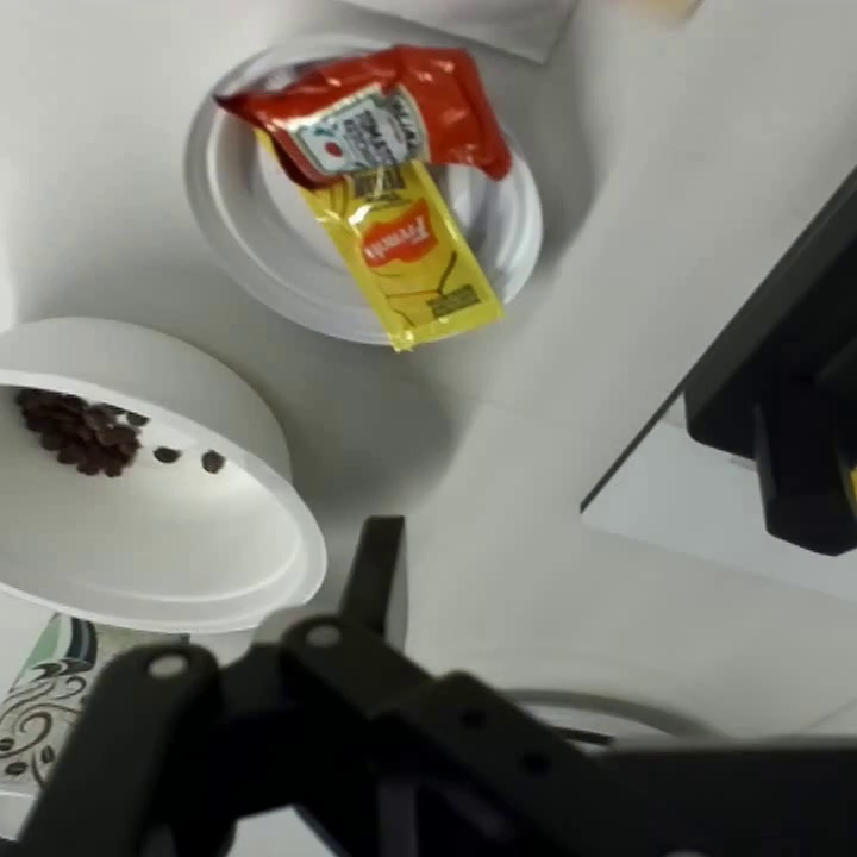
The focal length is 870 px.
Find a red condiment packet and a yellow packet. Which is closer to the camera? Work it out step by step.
Red condiment packet: at (388, 108), depth ≈ 20.4 cm
Yellow packet: at (383, 216), depth ≈ 23.0 cm
Comparison: 20.4 < 23.0
Closer to the camera: red condiment packet
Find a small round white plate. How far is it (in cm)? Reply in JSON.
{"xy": [271, 245], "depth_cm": 25.1}
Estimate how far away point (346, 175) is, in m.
0.22
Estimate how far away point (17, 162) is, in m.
0.25
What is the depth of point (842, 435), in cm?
27.1
